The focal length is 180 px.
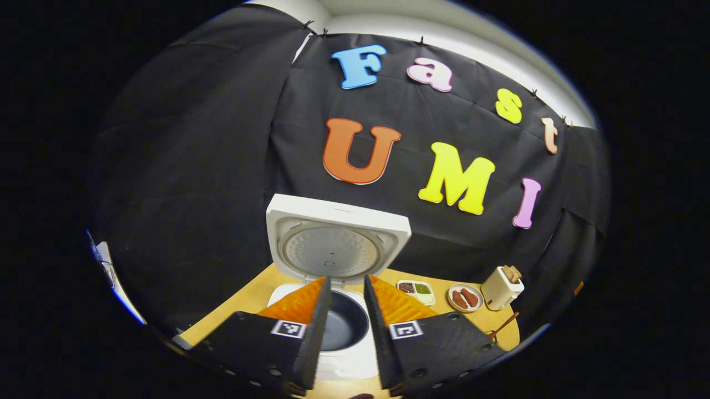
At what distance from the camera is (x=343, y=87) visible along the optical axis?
62.2 centimetres

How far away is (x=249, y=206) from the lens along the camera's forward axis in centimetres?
68.9

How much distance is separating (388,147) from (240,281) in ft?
3.437

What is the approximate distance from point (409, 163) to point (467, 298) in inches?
27.03

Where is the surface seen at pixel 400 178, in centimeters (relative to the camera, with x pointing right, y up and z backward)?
(18.6, 11.4, -69.4)

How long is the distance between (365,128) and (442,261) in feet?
2.526

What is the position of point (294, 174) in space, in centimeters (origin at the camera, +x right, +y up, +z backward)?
(-25.9, 14.2, -73.2)

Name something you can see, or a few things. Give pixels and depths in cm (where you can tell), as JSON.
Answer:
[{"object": "dark inner pot", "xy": [344, 327], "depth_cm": 33.1}, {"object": "white rice cooker", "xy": [355, 354]}]

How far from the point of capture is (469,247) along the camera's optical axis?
70.3 centimetres

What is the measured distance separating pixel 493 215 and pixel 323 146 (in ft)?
2.819

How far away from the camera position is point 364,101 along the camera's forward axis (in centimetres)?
63.5

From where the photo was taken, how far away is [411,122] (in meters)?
0.631

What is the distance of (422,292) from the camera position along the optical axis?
1.784 ft

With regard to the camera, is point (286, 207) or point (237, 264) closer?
point (286, 207)

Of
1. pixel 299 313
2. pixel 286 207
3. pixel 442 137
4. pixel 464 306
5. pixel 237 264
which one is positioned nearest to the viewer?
pixel 299 313

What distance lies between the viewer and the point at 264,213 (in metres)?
0.774

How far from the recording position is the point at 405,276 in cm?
66.0

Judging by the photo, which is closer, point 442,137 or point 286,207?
point 286,207
